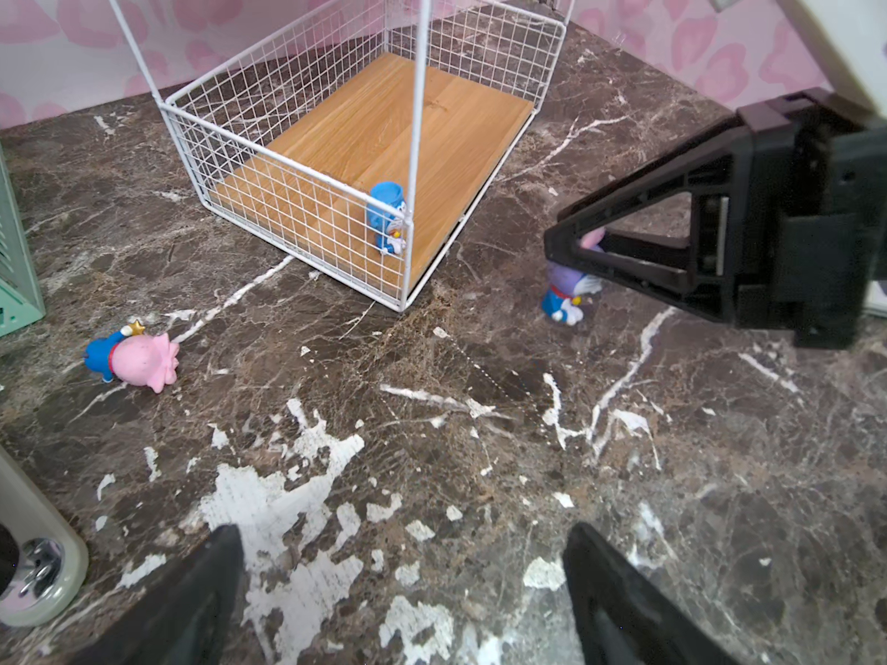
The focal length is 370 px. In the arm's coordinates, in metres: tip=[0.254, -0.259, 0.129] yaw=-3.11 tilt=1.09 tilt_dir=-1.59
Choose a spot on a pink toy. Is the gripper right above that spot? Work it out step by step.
Pink toy: at (143, 360)
Spot straight below the gripper: (380, 576)
Offset right in the image ≈ -0.144 m
Offset up in the image ≈ 0.101 m
Image right, in the arm's axes = (cos(yaw), sin(yaw)) = (cos(-3.11), sin(-3.11)) = (-1.000, -0.032)
Image up, in the arm's axes = (-sin(yaw), cos(yaw)) = (0.032, -1.000)
Move = offset right · image right + offset up · image up = -0.144 · (-1.000, -0.032) + 0.101 · (0.032, -1.000) = (0.147, -0.096) m
Goal = tip + move = (0.254, -0.259) + (0.147, -0.096) = (0.401, -0.355) m
Distance to move = √(0.147² + (-0.096)²) = 0.176 m
Lined up (within 0.02 m)? 0.176 ≥ 0.02, so no
